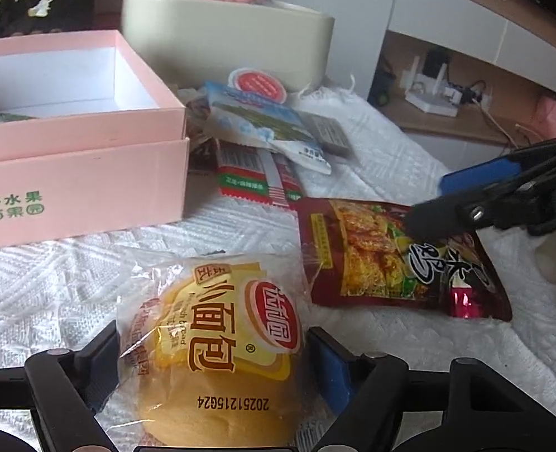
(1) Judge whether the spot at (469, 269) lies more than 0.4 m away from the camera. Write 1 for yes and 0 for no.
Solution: 0
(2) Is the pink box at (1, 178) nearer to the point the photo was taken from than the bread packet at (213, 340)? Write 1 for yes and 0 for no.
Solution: 0
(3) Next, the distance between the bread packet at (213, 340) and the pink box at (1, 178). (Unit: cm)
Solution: 12.8 cm.
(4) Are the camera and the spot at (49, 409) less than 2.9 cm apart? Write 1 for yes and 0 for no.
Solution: 0
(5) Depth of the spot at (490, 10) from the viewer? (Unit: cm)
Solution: 121.4 cm.
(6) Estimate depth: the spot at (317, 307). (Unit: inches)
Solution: 7.6 in.
